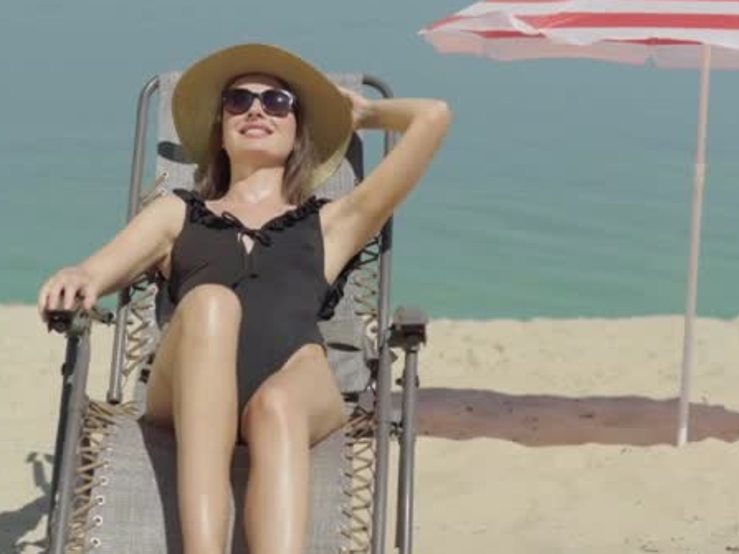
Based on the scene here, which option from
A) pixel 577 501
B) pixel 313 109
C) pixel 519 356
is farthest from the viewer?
pixel 519 356

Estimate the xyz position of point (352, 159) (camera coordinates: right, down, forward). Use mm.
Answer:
(-51, -364, 5123)

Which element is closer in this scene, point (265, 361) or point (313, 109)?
point (265, 361)

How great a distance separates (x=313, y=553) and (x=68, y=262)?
12.9 meters

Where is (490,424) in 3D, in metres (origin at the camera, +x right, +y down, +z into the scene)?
(0.52, 0.63, 7.11)

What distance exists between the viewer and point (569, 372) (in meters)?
8.36

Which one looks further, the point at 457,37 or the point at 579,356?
the point at 579,356

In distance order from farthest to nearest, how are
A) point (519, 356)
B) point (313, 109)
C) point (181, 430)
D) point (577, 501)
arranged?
point (519, 356), point (577, 501), point (313, 109), point (181, 430)

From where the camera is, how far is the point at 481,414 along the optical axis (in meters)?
7.30

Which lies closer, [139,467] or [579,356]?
[139,467]

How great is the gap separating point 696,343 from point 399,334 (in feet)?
17.0

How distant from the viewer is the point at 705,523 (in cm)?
562

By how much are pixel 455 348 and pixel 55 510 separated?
5155 mm

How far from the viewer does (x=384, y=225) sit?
4.86 metres

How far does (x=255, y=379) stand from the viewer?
3980 mm

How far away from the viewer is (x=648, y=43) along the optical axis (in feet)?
21.1

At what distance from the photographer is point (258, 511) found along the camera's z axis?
3571 millimetres

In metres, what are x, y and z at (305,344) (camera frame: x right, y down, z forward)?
(-0.16, 0.17, 4.16)

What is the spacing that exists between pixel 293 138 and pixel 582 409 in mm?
3232

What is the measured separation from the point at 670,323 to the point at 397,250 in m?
7.19

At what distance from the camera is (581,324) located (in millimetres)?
9507

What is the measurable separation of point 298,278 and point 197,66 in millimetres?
726

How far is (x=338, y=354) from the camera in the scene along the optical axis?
4761 millimetres
